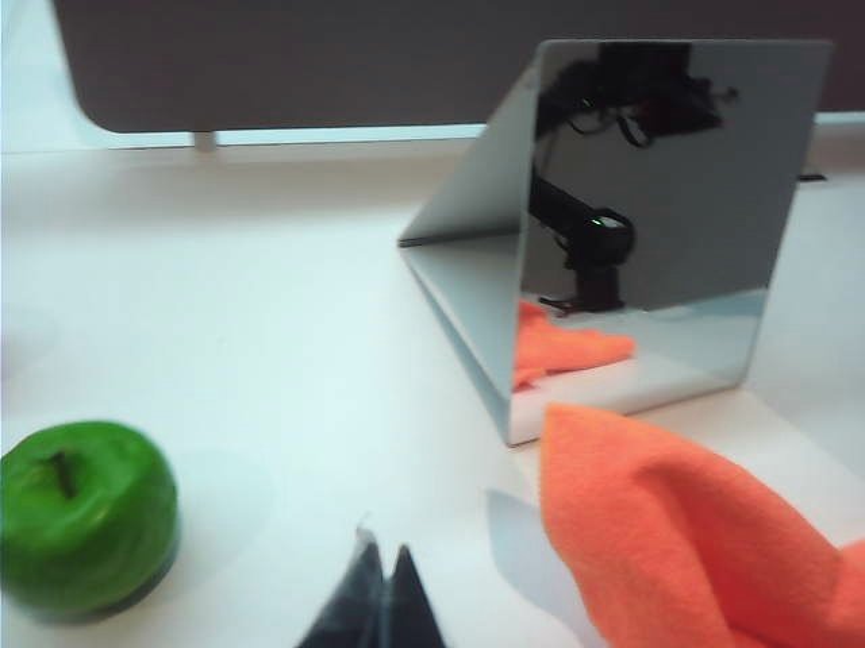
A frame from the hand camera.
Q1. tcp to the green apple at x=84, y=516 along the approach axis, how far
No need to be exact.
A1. 12cm more.

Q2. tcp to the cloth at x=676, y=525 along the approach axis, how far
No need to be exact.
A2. 12cm more.

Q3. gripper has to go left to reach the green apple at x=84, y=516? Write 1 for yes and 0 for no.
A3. 1

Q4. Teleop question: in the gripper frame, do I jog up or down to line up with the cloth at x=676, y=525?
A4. Shift down.

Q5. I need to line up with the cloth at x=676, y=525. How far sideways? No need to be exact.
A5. Should be 10cm right.

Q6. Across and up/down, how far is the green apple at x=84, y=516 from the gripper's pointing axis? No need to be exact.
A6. Move 14cm left and 11cm down.

